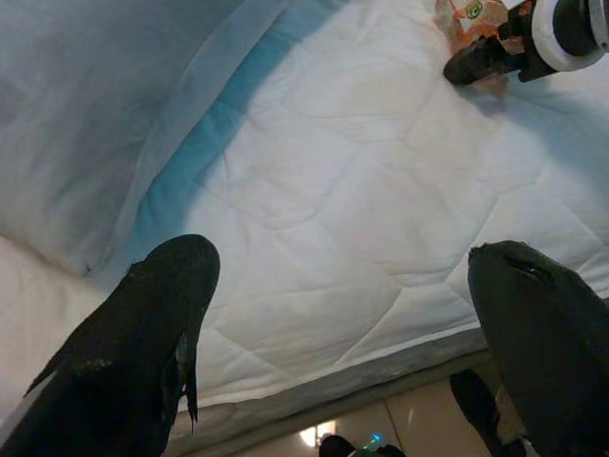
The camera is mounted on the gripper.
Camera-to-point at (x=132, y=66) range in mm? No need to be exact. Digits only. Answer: 227
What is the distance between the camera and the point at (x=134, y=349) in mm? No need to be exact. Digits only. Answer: 62
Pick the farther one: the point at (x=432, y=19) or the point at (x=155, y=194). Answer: point at (x=432, y=19)
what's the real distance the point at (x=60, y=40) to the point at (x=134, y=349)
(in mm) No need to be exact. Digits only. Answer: 213
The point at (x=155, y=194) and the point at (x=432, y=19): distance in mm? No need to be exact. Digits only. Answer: 325
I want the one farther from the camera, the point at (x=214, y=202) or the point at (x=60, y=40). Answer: point at (x=214, y=202)
